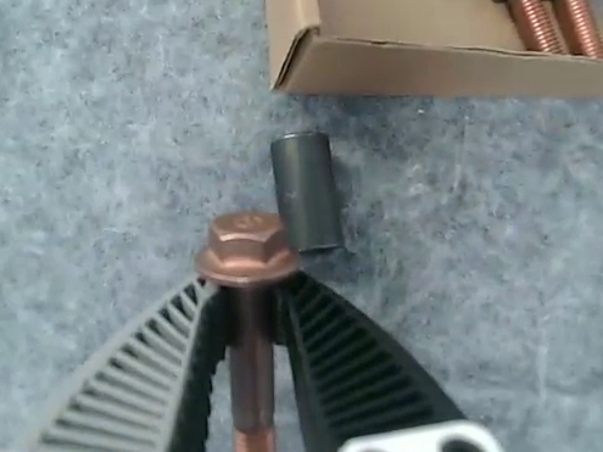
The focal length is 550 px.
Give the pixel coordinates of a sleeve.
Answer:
(307,190)

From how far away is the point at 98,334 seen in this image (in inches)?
7.00

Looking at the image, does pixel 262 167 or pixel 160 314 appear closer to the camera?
pixel 160 314

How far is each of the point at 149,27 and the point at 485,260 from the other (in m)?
0.142

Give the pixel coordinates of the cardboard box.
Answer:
[458,66]

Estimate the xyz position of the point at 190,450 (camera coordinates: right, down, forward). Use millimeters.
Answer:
(-19, 37, 93)

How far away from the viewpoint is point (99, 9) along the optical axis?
18.5 cm

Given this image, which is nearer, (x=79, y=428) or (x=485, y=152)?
(x=79, y=428)

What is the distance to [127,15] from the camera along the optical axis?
7.34 inches

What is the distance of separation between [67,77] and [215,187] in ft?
0.199

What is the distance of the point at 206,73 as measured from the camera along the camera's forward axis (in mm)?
190

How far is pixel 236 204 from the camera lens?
0.187m

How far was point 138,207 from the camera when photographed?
0.182 meters

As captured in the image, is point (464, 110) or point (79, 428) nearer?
point (79, 428)

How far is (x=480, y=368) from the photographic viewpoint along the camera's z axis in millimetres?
193

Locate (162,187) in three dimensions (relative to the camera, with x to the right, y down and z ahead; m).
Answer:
(-0.047, -0.013, 0.184)

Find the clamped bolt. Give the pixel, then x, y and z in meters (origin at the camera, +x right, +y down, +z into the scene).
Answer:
(252,372), at (-0.011, 0.034, 0.129)

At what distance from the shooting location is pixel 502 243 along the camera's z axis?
19.8 centimetres

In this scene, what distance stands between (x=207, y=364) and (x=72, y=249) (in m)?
0.091
